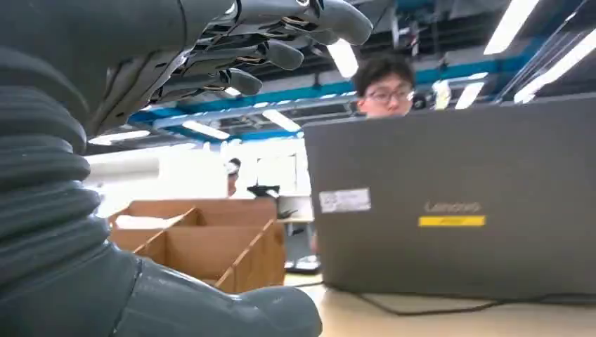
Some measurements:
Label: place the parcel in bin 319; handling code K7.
(1) What depth would a depth sensor at the camera report for the box @ (211, 242)? Use millimetres.
Solution: 268
(2) At what distance from the camera does the spot at pixel (407, 132) appear? Use millimetres.
Solution: 344
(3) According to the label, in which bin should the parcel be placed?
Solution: The parcel should be placed in bin 319.
(4) Say the depth of the spot at pixel (237, 280). Use millimetres.
Solution: 201
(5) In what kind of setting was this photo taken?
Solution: An indoor workspace
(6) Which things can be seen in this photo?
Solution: A laptop, a brown divided box, a black cable, a person wearing glasses, another person in the background and ceiling lights are visible.
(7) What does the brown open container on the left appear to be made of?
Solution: Cardboard
